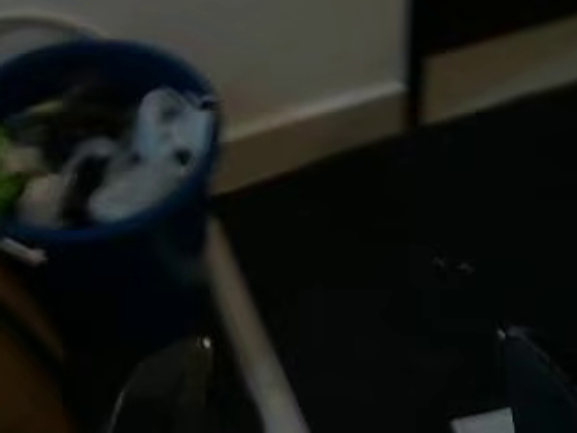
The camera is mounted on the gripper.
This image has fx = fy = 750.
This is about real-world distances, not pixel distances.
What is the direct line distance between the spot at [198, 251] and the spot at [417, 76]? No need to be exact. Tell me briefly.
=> Straight line: 47cm.
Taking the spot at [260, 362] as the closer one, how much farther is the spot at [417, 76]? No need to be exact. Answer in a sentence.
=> The spot at [417, 76] sits 21cm further back.
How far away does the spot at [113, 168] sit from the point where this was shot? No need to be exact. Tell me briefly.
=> About 82cm.
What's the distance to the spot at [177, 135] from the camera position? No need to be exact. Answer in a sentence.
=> It's about 83cm away.
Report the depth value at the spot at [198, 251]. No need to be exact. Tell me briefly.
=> 92cm from the camera.
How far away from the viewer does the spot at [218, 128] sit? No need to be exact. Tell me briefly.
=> 83cm from the camera.
